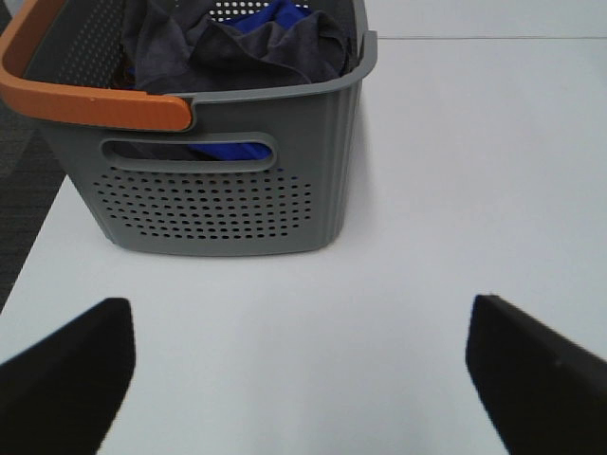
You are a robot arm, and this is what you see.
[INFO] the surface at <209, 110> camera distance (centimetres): 29.2
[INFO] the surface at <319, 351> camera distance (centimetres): 37.9
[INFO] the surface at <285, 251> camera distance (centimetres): 43.5
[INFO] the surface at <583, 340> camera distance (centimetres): 38.3
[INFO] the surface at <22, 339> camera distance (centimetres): 38.8
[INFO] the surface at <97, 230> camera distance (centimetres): 46.2
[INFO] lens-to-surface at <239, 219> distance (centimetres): 39.0
